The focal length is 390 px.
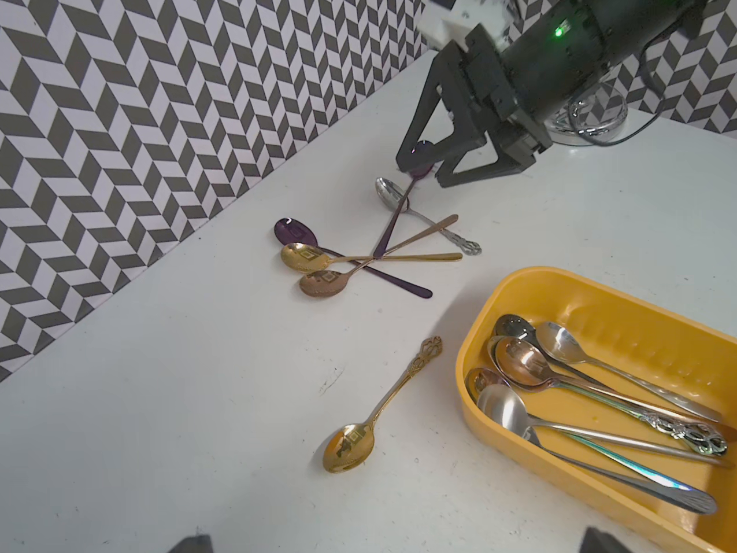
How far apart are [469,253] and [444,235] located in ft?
0.129

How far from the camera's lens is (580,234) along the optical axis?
0.469 metres

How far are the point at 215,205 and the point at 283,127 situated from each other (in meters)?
0.151

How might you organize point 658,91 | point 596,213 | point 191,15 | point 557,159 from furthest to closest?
1. point 658,91
2. point 557,159
3. point 596,213
4. point 191,15

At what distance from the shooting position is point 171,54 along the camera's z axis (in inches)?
17.71

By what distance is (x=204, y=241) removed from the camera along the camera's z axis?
1.716ft

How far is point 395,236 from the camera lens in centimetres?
49.2

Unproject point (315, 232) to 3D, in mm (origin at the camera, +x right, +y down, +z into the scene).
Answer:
(-67, -50, 512)

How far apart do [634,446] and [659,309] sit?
0.354 feet

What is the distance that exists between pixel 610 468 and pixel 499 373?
0.110m

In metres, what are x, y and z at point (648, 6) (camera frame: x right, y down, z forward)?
(0.170, -0.153, 0.255)

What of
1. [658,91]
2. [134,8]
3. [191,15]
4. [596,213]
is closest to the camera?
[134,8]

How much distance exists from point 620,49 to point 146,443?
0.481 metres

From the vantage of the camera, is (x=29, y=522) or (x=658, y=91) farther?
(x=658, y=91)

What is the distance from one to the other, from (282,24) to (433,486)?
1.804 ft

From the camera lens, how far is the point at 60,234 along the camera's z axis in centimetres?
42.4

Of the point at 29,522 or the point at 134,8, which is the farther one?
the point at 134,8

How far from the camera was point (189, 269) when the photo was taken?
49.5 cm

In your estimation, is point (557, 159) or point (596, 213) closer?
point (596, 213)

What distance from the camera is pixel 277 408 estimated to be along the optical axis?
363 millimetres

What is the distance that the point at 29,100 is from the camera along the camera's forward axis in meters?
0.369

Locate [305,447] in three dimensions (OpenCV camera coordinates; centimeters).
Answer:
(-5.6, 14.6, 33.7)

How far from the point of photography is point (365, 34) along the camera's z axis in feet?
2.182
